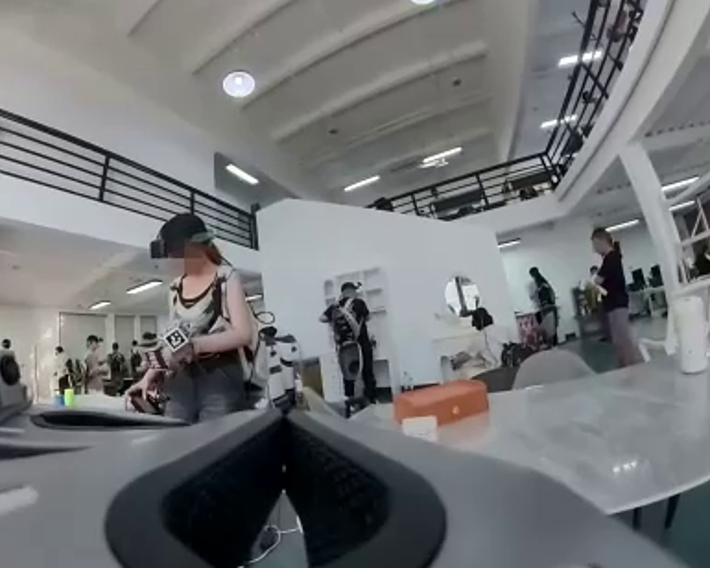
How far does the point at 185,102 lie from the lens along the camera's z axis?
3916 millimetres

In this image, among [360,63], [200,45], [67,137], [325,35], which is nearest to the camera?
[67,137]

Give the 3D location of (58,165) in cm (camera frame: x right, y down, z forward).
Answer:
(-326.4, -137.4, 185.6)

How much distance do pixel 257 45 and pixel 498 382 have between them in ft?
19.716

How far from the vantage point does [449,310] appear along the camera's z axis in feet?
12.628

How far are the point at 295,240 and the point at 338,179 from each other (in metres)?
4.826

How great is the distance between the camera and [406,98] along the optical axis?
19.661ft

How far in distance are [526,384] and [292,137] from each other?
7185 millimetres

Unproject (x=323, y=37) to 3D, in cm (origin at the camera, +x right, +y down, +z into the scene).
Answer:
(-34.7, -461.0, 417.8)

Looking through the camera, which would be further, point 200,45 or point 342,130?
point 342,130

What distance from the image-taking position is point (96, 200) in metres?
2.267

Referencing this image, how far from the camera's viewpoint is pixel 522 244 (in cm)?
574.0

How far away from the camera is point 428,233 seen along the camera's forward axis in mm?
4045

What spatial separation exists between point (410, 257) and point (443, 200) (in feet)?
8.439

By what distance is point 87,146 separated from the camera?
2.175m

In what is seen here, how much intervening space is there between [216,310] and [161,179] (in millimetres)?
3648

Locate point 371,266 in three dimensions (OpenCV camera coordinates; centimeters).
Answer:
(25.0, -25.9, 418.8)

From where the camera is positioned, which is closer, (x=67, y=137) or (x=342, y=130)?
(x=67, y=137)

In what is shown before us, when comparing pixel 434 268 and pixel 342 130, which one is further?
pixel 342 130

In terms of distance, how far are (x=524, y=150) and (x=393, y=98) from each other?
432.4cm

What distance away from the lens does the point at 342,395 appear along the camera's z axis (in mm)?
3759

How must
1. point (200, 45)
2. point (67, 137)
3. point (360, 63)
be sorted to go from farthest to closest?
point (360, 63)
point (200, 45)
point (67, 137)

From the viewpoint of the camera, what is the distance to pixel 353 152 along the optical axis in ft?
24.718
